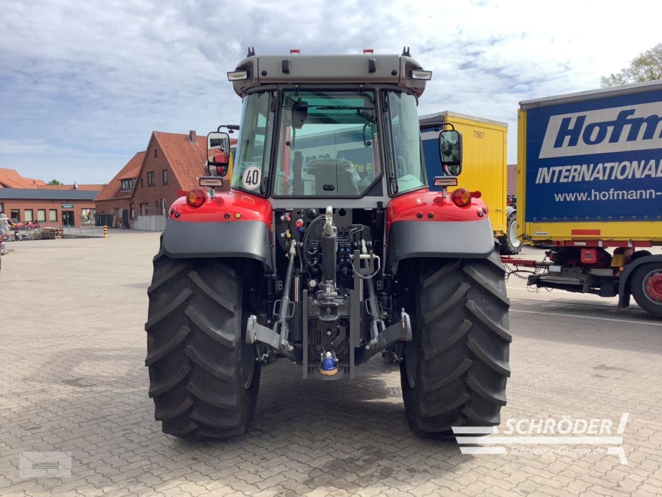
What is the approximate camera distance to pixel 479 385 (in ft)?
11.8

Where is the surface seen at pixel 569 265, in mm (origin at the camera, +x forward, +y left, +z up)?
(10117, -4419, -316)

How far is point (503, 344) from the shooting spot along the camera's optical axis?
363cm

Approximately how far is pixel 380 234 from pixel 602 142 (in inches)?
267

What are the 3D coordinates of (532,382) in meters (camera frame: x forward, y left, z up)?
(5.59, -2.06, -1.37)

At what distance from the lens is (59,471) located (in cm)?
363

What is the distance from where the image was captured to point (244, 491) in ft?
10.7

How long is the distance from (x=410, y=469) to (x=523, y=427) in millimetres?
1270

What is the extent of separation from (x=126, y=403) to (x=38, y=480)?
1523 millimetres

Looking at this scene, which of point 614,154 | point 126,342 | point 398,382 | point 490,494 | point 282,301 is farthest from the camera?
point 614,154

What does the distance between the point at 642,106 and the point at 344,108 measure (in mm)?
6835

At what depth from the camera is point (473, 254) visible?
3.61 m

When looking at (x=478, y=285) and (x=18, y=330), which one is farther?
(x=18, y=330)

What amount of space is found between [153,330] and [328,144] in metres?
1.94

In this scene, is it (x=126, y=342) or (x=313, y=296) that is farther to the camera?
(x=126, y=342)

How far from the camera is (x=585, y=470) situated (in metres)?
3.57

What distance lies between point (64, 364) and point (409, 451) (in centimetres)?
456

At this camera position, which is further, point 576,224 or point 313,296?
point 576,224

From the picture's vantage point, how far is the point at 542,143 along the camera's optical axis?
10.1 metres

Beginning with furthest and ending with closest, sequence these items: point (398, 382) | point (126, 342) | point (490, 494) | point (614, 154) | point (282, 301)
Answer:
point (614, 154) > point (126, 342) > point (398, 382) > point (282, 301) > point (490, 494)

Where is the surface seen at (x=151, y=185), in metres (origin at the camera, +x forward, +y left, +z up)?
(56.12, 18.41, 6.48)

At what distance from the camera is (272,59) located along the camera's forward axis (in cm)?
425

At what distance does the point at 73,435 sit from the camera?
427 cm
